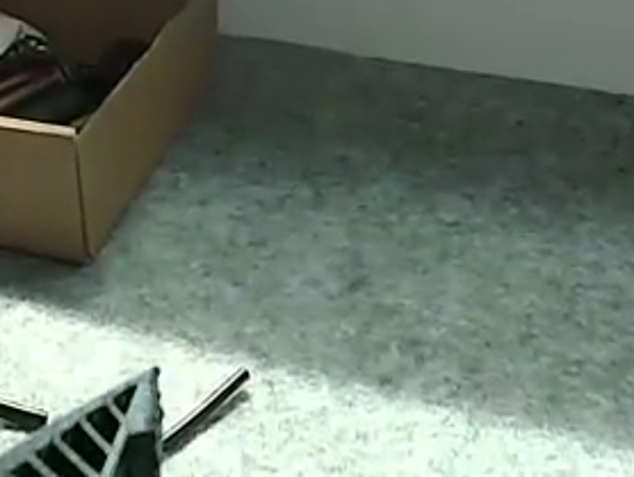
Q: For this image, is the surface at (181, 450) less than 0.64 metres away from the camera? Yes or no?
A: Yes.
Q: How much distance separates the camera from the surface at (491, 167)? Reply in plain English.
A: Around 0.399 metres.
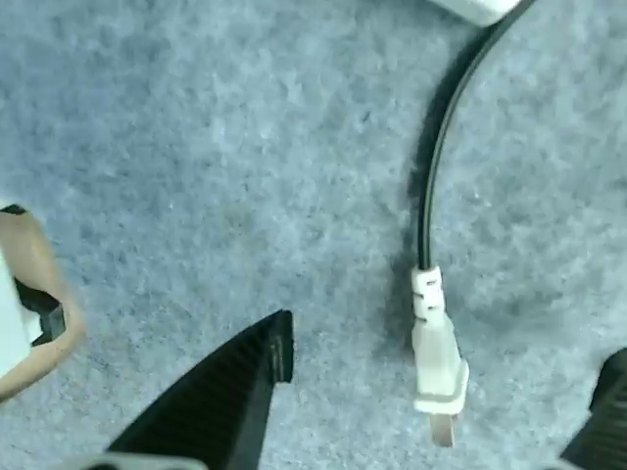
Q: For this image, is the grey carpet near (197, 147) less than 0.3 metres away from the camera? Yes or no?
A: Yes.
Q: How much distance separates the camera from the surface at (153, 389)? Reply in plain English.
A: Around 0.172 metres.
